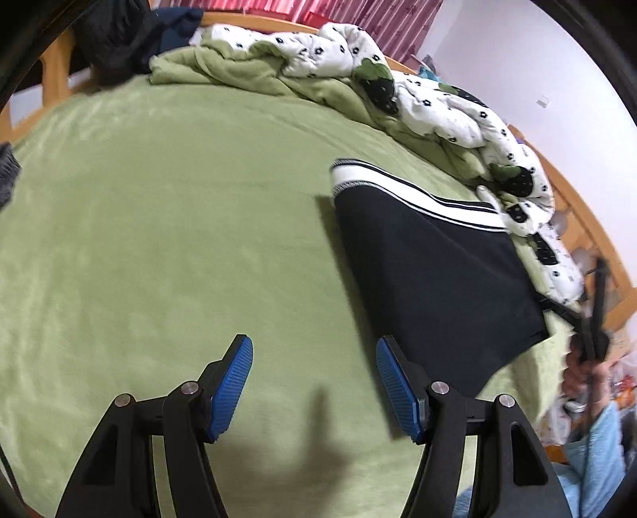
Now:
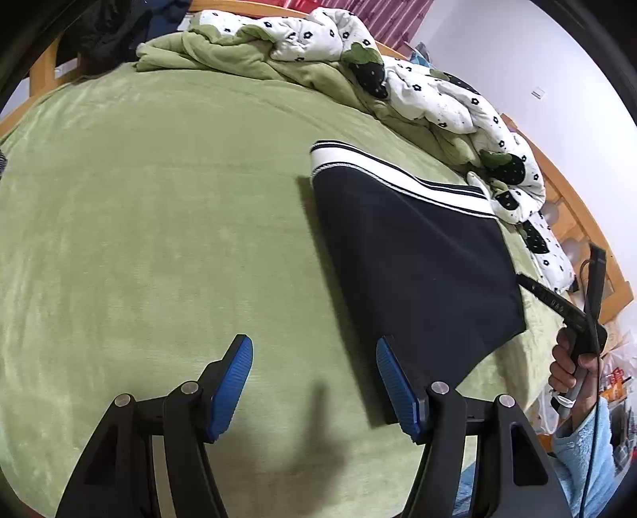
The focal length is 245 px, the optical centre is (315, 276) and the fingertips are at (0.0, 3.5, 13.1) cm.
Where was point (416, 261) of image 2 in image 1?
[433, 281]
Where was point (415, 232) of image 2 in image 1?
[432, 252]
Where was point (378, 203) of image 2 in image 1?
[398, 221]
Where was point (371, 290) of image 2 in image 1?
[392, 309]
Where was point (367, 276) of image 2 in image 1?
[388, 296]
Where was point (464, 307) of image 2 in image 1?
[478, 323]
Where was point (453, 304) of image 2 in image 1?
[468, 321]
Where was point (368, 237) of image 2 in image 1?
[388, 258]
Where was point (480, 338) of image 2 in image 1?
[494, 351]
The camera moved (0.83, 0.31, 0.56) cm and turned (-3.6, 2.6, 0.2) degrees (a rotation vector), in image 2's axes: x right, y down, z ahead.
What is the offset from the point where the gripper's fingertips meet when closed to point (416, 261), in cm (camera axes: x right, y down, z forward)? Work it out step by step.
Same point in image 1: (433, 281)
Lens distortion: small
With the camera's turn undone = (433, 281) rotated by (3.6, -2.6, -0.2) degrees = (420, 265)
Parallax in x = 420 - 416 = 4 px, too small to triangulate
Depth ≈ 21.8 cm
Right of the camera ≈ 9.6 cm
Down from the camera ≈ -1.5 cm
Offset = (right, down, depth) - fingertips = (9.6, -1.5, 21.8) - (0.0, 3.5, 13.1) = (9.6, -5.0, 8.7) cm
Between the fingers? no
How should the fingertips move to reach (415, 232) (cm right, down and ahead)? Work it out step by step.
Same point in image 1: (432, 252)
Lens distortion: small
With the camera's turn undone = (432, 252) rotated by (3.6, -2.6, -0.2) degrees = (419, 237)
Parallax in y = 237 - 232 = 5 px, too small to triangulate
Depth ≈ 23.3 cm
Right of the camera ≈ 10.3 cm
Down from the camera ≈ -4.6 cm
Offset = (right, down, depth) - fingertips = (10.3, -4.6, 23.3) - (0.0, 3.5, 13.1) = (10.3, -8.1, 10.2) cm
Between the fingers? no
